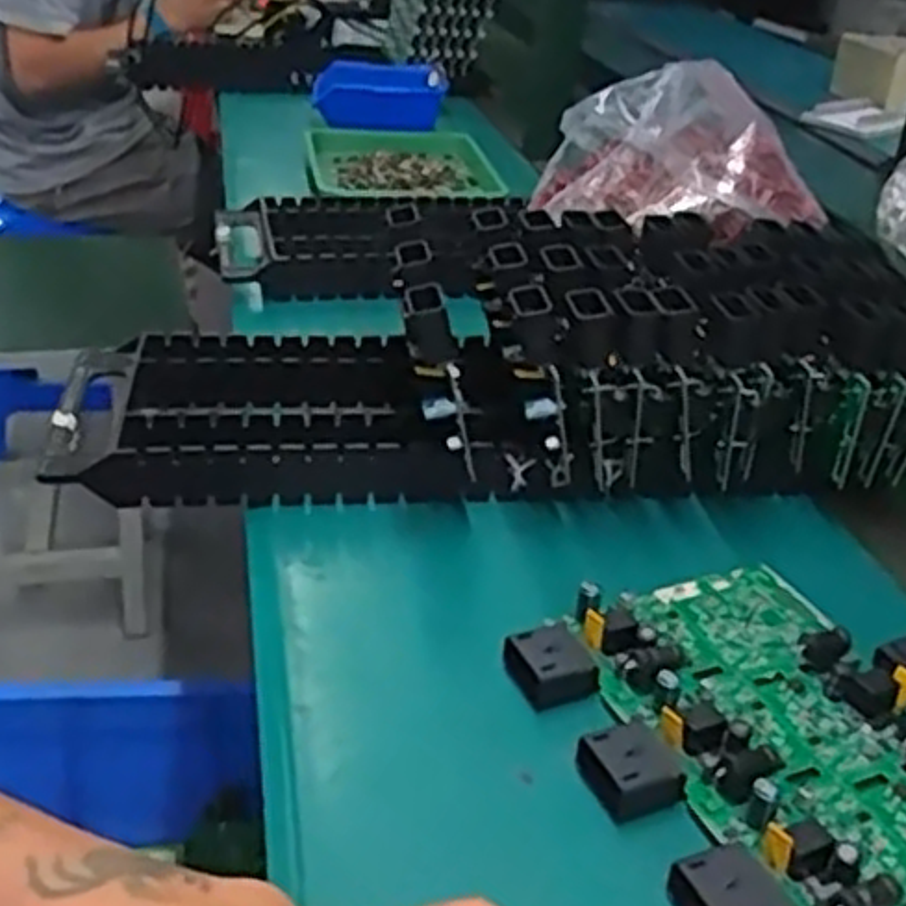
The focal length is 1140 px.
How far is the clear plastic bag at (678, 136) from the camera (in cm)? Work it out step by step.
Opposite edges: (531, 194), (826, 219)
Actual size ≈ 23.0 cm
Size in pixels = √((826 − 531)² + (219 − 194)²) = 296 px
Distance = focal length × actual size ÷ size in pixels = 1140 × 23.0 ÷ 296 = 88.6 cm
